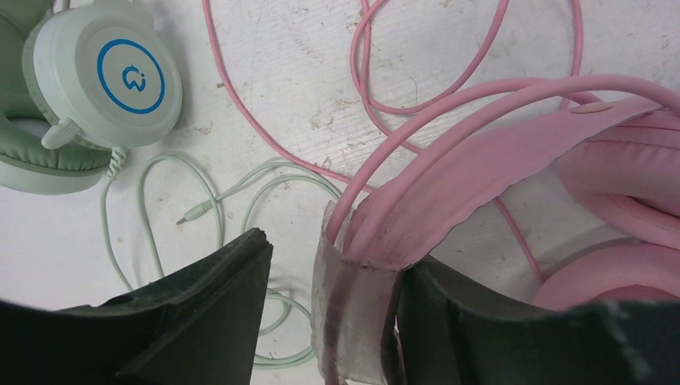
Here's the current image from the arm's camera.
The range from the camera to the pink headband at (481, 152) is 11cm.
The point at (250, 335) lies at roughly 12cm from the camera.
The additional distance from the camera to the point at (119, 215), beyond the point at (87, 137), is 11cm.
The vector from the pink headband at (481, 152) to the point at (87, 137) has a length of 25cm.
The distance of the point at (503, 20) from the point at (250, 335) is about 23cm.
The distance from the camera to the point at (540, 263) comes out to 23cm.
